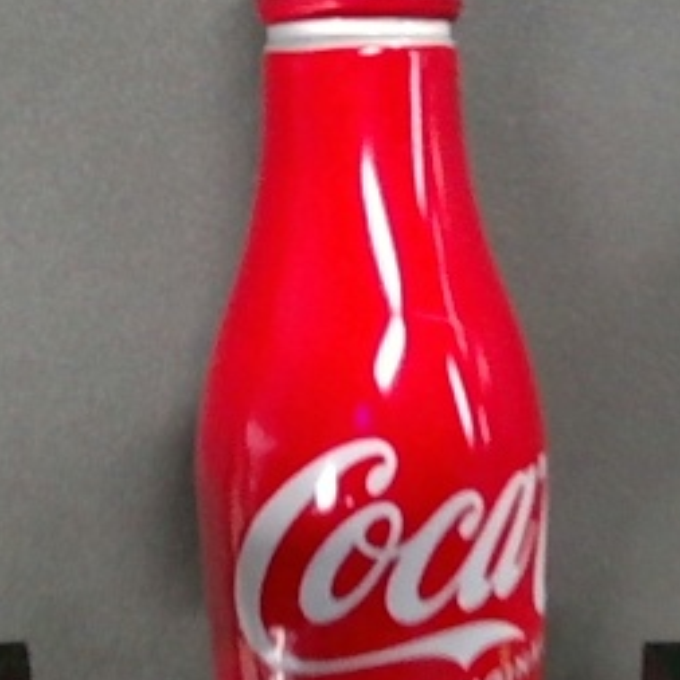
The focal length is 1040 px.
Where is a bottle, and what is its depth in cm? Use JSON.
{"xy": [374, 466], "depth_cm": 12.6}
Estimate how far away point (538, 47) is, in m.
0.17
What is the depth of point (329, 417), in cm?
12.7
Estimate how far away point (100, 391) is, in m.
0.17
